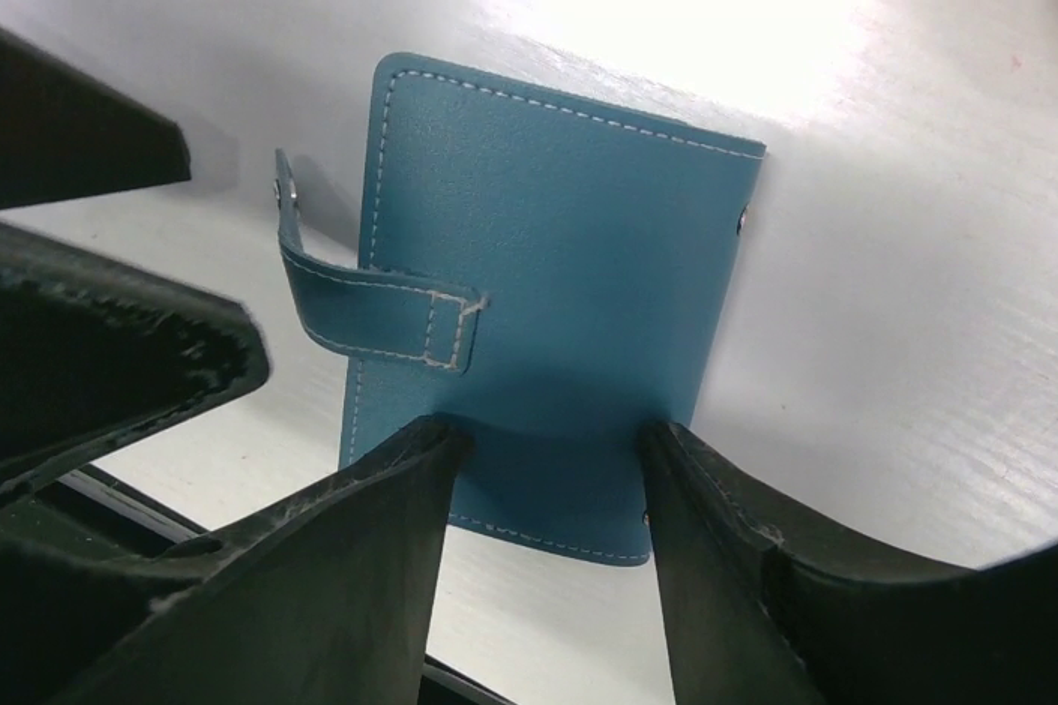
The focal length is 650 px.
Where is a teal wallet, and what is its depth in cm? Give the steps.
Position in the image: (521, 314)
Edges: (280, 248), (705, 361)
Apparent size = sqrt((705 - 280)^2 + (361 - 248)^2) = 440 px
Physical size: about 9.3 cm
Depth = focal length * physical size / apparent size = 650 * 9.3 / 440 = 13.7 cm
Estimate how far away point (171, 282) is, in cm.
8.7
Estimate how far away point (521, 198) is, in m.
0.130
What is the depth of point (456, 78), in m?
0.124
